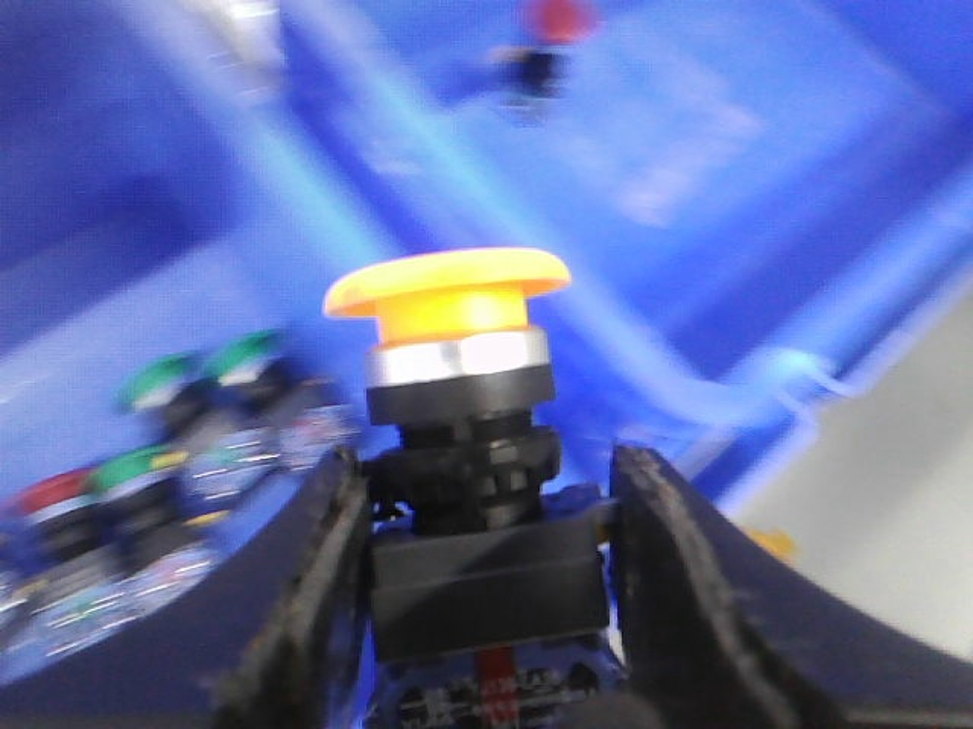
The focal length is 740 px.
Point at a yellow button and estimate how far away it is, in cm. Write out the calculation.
Pixel: (431, 296)
Opposite edges: (324, 310), (569, 280)
Size in the image = √((569 - 324)² + (310 - 280)²) = 247 px
Physical size ≈ 3.5 cm
Distance = focal length × physical size / size in the image = 740 × 3.5 / 247 = 10.5 cm
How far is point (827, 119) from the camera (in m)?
0.54
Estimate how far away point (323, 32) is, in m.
0.29
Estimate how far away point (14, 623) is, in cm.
31.9
